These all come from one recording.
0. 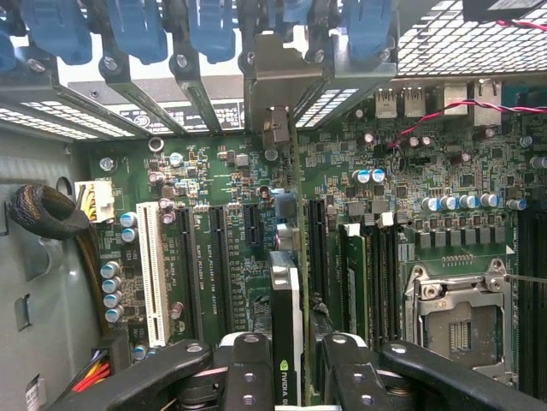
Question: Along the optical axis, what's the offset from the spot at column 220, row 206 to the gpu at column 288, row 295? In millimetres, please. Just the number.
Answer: -81

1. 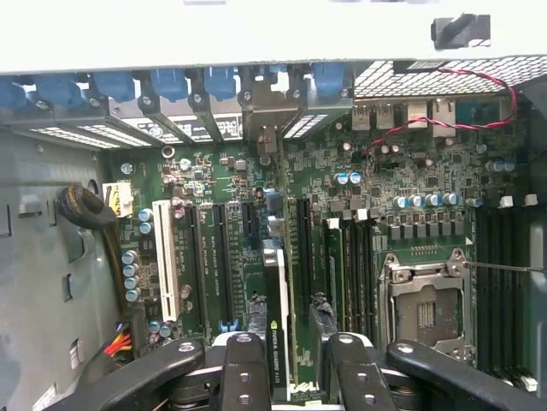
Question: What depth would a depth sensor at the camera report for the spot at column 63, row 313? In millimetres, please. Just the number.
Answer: 182

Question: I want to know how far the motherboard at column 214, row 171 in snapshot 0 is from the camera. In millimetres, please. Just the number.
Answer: 209

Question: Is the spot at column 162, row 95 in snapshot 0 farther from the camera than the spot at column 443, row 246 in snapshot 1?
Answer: no

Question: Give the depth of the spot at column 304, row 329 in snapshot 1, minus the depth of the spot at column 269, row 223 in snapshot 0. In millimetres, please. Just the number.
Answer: 48

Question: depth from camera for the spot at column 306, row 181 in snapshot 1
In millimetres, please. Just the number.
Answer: 253

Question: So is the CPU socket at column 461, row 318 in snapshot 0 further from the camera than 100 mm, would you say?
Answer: yes

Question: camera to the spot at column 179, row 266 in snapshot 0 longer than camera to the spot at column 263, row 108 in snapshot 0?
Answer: yes

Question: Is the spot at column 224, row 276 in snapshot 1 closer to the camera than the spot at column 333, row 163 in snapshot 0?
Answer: no

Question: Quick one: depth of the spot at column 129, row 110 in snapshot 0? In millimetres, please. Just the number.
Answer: 144

